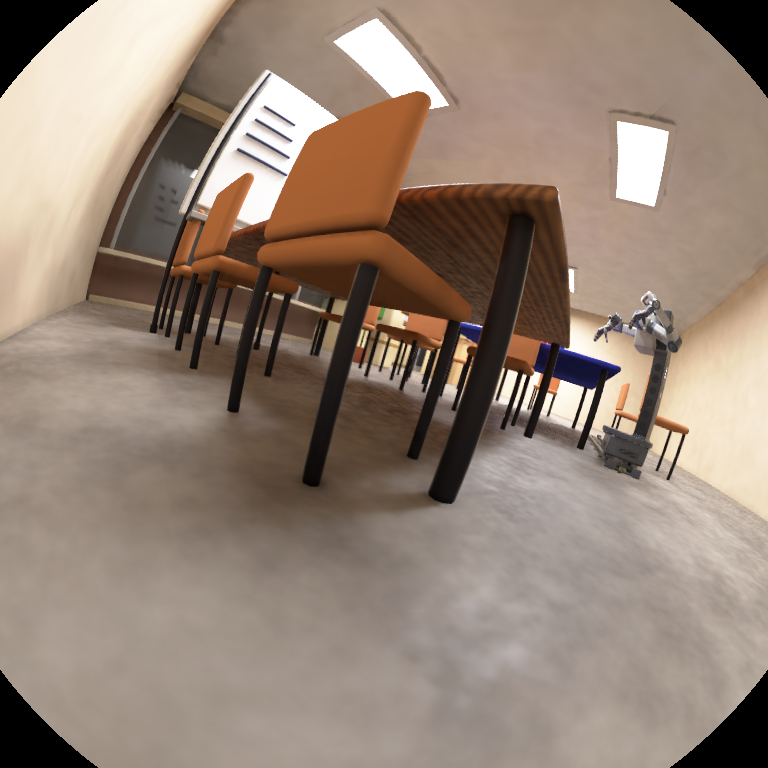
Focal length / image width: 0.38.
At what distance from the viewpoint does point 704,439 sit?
2.480m

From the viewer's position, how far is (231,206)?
94.4cm

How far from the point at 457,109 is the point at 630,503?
3556 mm

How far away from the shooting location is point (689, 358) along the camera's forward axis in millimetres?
3719

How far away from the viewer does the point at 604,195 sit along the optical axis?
7.587 feet

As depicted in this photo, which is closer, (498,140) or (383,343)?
(498,140)

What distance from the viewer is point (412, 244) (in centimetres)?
97.0

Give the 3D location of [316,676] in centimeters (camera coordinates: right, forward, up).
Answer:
(-6.2, 16.2, -27.0)

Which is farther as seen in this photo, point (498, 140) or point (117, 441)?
point (498, 140)

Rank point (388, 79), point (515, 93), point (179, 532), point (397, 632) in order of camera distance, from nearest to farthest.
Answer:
1. point (397, 632)
2. point (179, 532)
3. point (515, 93)
4. point (388, 79)

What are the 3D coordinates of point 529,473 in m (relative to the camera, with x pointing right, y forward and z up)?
(0.572, 0.999, -0.352)

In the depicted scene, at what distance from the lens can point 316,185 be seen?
1.808 feet

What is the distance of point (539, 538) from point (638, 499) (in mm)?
974

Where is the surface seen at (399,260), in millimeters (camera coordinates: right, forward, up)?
(28, 494, 226)

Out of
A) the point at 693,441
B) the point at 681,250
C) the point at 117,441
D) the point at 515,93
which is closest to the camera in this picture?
the point at 117,441

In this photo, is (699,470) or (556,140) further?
(699,470)

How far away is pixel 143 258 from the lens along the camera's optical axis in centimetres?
238.1

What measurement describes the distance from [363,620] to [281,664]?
4.46 inches

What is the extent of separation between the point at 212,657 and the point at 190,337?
7.349 feet

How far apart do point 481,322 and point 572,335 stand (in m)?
6.621

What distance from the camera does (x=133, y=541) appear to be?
8.60 inches

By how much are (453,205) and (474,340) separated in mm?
2762

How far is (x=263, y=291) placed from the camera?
0.726 m
